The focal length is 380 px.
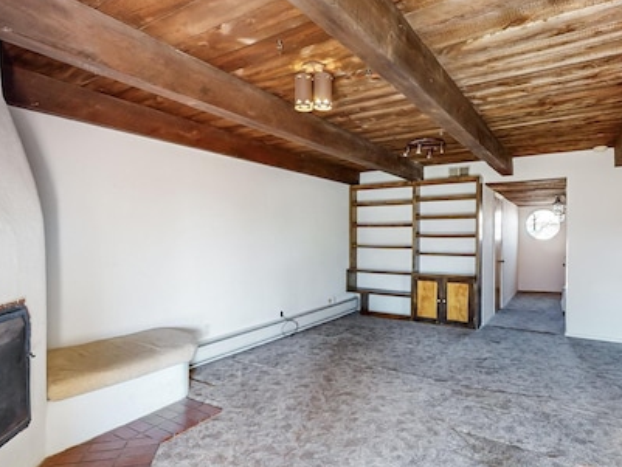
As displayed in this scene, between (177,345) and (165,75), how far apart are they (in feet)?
6.97

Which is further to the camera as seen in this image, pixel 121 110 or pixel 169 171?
pixel 169 171

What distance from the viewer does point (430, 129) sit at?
4.20 metres

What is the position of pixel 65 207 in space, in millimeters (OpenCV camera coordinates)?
(-1971, -211, 3145)

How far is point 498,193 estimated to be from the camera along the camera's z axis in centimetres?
704

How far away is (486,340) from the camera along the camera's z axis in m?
5.10

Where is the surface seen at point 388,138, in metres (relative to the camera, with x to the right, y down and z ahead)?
(0.97, -1.16, 4.66)

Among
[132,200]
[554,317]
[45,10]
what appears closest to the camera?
[45,10]

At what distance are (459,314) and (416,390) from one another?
113 inches

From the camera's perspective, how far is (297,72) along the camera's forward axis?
271 centimetres

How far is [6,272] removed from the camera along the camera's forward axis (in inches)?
79.5

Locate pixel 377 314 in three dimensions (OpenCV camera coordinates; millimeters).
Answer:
(1223, 1459, 6775)

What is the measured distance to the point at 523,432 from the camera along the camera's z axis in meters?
2.66

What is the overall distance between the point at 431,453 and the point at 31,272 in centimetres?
268

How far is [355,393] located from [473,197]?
3.94 meters

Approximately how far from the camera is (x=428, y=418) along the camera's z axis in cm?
289

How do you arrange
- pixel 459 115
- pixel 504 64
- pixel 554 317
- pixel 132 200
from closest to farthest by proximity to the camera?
pixel 504 64 < pixel 459 115 < pixel 132 200 < pixel 554 317

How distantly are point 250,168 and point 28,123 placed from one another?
2421 mm

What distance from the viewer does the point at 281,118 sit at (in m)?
3.33

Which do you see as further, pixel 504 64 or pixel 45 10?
pixel 504 64

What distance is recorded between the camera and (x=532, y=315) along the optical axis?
6.84m

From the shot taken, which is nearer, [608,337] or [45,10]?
[45,10]

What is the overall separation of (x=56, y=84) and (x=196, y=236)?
73.4 inches
